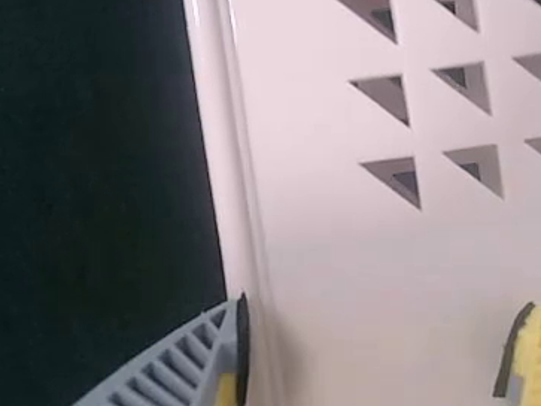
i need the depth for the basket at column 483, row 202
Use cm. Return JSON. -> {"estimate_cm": 14.2}
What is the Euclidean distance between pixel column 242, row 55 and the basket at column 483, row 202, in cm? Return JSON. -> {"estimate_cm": 6.0}
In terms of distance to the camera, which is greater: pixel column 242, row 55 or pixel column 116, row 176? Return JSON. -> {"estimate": "pixel column 116, row 176"}
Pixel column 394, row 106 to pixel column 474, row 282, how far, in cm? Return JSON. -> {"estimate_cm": 4.1}
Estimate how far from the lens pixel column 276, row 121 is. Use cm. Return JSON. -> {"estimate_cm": 14.6}
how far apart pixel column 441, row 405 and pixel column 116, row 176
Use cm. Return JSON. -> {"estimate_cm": 10.6}
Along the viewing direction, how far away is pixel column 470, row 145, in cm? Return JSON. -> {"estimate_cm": 14.2}
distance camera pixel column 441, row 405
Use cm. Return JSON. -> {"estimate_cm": 14.2}
